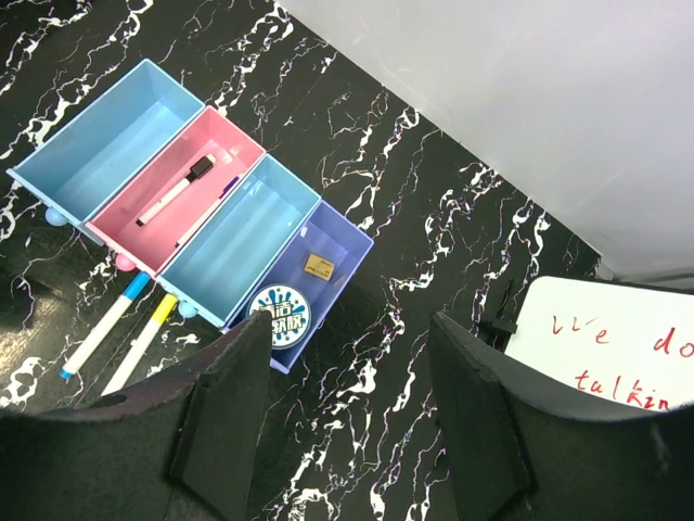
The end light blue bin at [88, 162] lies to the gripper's left.
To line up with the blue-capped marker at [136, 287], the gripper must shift left.
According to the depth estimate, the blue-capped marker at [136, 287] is 438 millimeters from the camera.
